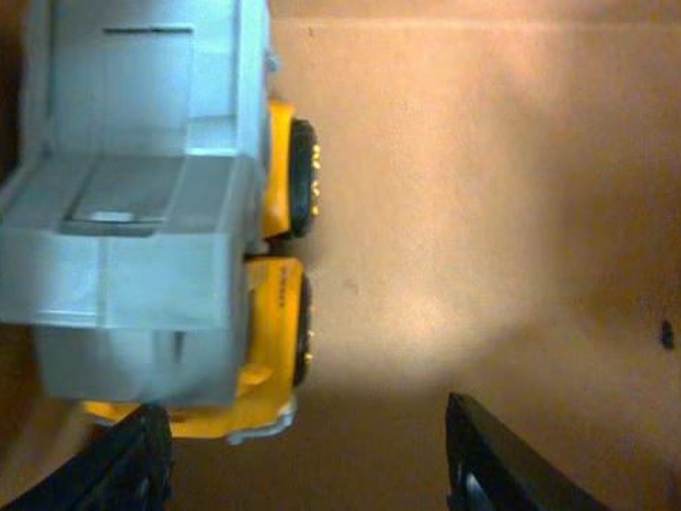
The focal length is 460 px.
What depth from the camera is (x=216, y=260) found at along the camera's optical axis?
0.082 meters

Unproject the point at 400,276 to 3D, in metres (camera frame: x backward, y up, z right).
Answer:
(-0.153, -0.007, 0.019)

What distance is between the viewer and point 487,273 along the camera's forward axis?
154 millimetres

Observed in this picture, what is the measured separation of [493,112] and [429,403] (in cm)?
9.6

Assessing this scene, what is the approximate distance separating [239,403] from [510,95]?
126 millimetres

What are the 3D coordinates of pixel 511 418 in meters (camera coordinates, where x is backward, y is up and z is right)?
(-0.154, -0.052, 0.055)

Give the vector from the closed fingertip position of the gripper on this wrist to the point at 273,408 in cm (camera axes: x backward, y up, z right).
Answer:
(-2.6, -0.6, -0.8)

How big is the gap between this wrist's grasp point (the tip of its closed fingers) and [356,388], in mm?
60

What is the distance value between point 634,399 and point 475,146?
0.095 m

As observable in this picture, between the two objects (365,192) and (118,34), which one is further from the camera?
(365,192)

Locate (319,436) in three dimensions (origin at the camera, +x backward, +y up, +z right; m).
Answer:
(-0.152, -0.060, -0.007)

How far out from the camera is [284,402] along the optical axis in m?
0.122

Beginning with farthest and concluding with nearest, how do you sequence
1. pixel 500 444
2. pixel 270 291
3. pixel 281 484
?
pixel 281 484 > pixel 270 291 > pixel 500 444

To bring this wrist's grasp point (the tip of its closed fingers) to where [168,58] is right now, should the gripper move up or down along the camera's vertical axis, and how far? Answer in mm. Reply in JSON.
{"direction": "up", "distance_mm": 74}

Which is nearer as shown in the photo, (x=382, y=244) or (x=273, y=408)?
(x=273, y=408)

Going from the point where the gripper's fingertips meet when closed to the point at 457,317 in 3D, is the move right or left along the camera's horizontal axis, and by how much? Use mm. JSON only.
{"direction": "right", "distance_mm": 47}

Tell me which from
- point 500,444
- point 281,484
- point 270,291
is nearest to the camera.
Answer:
point 500,444

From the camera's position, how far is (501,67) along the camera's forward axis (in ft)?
0.503

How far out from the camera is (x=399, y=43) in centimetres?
15.2

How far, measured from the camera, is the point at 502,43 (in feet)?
0.503

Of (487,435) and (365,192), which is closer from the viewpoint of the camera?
(487,435)

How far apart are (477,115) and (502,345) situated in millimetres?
75

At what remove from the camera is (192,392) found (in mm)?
95

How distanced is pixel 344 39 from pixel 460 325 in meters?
0.101

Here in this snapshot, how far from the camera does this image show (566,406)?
155mm

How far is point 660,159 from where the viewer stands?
155mm

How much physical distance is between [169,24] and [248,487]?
0.138m
